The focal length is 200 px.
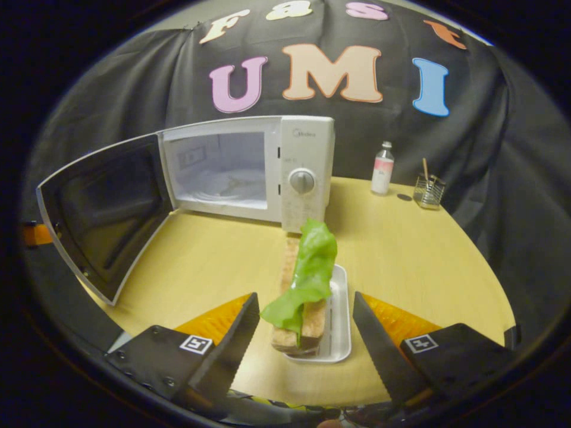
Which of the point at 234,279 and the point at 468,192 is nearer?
the point at 234,279

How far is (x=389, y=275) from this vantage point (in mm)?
279

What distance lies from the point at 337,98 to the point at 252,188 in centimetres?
46.8

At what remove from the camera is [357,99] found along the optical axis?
51.7cm

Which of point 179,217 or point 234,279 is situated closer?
point 234,279

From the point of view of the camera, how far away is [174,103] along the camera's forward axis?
0.70 meters

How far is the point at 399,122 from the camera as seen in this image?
20.19 inches

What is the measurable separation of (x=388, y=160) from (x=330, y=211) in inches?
10.63

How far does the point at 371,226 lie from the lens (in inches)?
16.37

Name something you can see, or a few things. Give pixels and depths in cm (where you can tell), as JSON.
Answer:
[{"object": "tabletop", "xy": [414, 249], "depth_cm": 32.9}, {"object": "sandwich", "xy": [304, 285], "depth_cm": 14.5}, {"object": "white tray", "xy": [339, 333], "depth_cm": 19.2}, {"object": "microwave door", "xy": [104, 214]}]

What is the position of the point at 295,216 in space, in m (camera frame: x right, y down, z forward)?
(0.020, 0.006, 0.362)

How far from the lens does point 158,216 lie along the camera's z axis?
1.356 ft

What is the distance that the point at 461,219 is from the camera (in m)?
0.62

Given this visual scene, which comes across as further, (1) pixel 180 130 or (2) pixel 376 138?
(2) pixel 376 138

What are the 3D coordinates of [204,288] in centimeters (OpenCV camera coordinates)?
(-13.7, 13.5, 27.1)

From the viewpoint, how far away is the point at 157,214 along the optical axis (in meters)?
0.41

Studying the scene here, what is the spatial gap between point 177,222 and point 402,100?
0.84 metres

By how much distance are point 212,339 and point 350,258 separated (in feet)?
0.99
